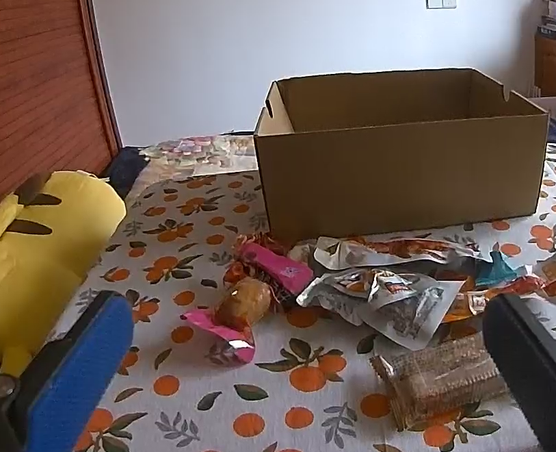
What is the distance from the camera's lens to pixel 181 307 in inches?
15.04

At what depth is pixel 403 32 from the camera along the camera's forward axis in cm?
196.7

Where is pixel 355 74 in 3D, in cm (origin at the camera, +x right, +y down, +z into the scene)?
(11.1, -21.5, 56.8)

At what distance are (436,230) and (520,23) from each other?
2170 mm

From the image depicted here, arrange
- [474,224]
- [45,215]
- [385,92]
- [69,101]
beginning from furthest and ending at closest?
1. [69,101]
2. [45,215]
3. [385,92]
4. [474,224]

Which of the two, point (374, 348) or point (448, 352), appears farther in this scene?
point (374, 348)

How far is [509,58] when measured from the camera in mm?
1984

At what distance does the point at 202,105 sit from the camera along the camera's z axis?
2.231m

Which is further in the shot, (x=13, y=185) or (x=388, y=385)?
(x=13, y=185)

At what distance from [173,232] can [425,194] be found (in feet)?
0.959

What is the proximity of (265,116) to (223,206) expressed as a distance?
141 millimetres

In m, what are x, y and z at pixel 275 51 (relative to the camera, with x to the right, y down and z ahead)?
(-0.019, -0.902, 2.060)

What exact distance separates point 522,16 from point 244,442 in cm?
247.2

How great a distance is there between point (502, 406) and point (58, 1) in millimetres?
1260

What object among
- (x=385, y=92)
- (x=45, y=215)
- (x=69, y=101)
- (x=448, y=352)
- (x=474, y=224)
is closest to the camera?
(x=448, y=352)

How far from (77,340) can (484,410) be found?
0.260 m

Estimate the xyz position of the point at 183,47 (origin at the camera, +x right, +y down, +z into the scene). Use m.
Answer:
(-0.519, -0.935, 2.064)

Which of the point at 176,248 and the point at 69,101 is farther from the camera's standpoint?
the point at 69,101

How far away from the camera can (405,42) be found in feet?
6.539

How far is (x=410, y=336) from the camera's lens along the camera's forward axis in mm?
300

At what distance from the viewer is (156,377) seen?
31.1cm

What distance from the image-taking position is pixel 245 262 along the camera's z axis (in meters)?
0.380

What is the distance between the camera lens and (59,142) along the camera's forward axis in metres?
0.983
